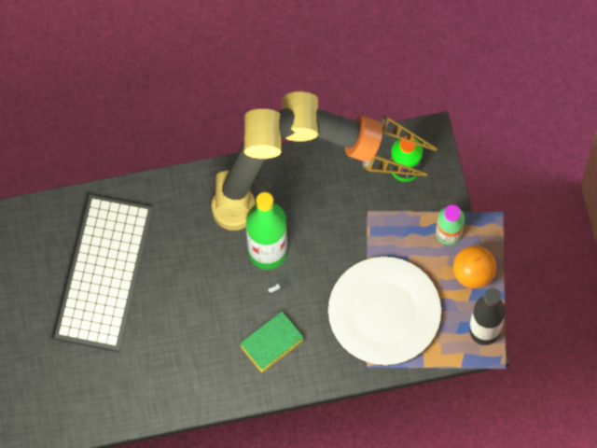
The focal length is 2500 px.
the sponge at <271, 342> depth from viewpoint:
4.81 metres
depth at the keyboard at <104, 273>:
4.87 metres
the spot at pixel <370, 407> depth (from camera):
5.48 metres
extra depth of the spot at pixel <112, 173> over the spot at pixel <102, 293>:
0.80 metres
dist the keyboard at <104, 273> to the spot at pixel <479, 265>:
0.73 metres
